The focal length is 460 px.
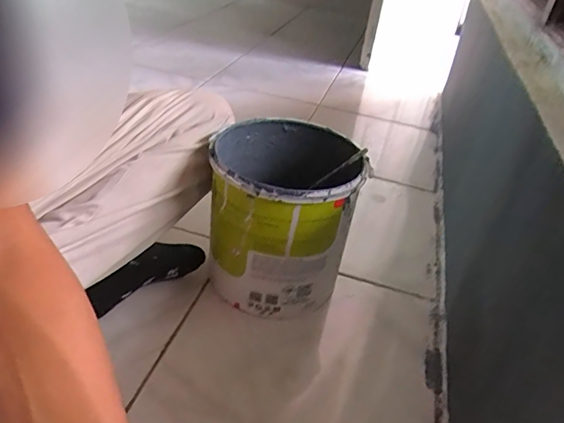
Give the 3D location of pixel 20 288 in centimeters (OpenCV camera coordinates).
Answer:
(-16.3, 4.8, 29.0)

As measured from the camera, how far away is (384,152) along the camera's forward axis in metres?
1.213

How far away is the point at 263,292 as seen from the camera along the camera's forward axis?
0.554 metres

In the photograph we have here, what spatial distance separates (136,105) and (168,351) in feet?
0.952

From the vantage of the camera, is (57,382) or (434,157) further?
(434,157)

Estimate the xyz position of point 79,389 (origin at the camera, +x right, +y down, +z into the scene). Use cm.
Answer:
(-12.1, 10.6, 27.6)

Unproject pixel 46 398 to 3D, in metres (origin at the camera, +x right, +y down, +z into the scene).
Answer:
(-0.138, 0.109, 0.270)

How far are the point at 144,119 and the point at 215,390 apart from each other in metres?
0.311

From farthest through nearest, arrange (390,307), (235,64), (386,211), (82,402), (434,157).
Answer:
(235,64) → (434,157) → (386,211) → (390,307) → (82,402)

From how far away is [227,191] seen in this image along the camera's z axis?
50.3cm

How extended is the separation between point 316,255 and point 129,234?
210 mm

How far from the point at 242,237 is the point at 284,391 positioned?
0.172 meters

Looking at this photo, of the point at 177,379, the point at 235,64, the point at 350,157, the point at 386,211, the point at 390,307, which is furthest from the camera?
the point at 235,64

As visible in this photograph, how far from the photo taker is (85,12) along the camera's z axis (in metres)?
1.811

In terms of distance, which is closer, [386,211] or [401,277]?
[401,277]

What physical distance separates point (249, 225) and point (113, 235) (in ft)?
0.477

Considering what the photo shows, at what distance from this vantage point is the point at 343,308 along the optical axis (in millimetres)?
606

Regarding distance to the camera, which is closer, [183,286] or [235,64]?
[183,286]

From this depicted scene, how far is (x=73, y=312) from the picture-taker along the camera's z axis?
29.7 cm

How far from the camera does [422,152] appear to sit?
1069 millimetres

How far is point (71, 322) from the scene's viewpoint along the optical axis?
0.957 feet

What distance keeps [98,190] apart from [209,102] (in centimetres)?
18.1

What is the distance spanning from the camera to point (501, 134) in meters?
0.841
